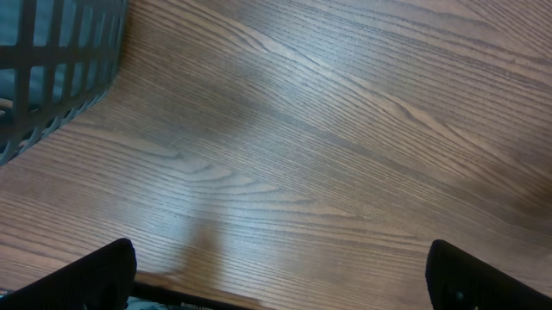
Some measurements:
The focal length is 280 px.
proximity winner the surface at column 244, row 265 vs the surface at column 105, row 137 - The surface at column 105, row 137.
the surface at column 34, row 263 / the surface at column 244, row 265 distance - 270mm.
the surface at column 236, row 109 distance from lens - 324mm.
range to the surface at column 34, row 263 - 357mm.
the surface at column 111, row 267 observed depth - 84mm.
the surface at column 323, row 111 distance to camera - 338mm.
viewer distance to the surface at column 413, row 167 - 380mm.
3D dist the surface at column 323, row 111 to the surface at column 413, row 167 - 154mm.
